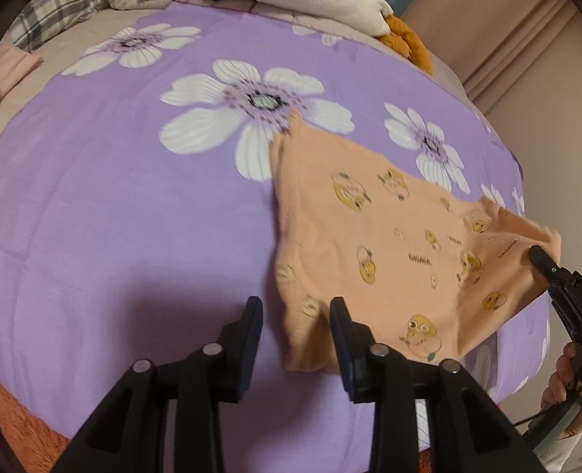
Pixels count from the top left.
Prompt: What's the 3D distance the point at <403, 243> to the point at <333, 450>?
Response: 0.182 meters

Prompt: Between the point at <314, 156> and the point at <389, 164>, what's the distance?
Response: 0.105 meters

Prompt: Measure how far the point at <374, 216> and the point at <456, 369> are from each other.
Response: 0.159 meters

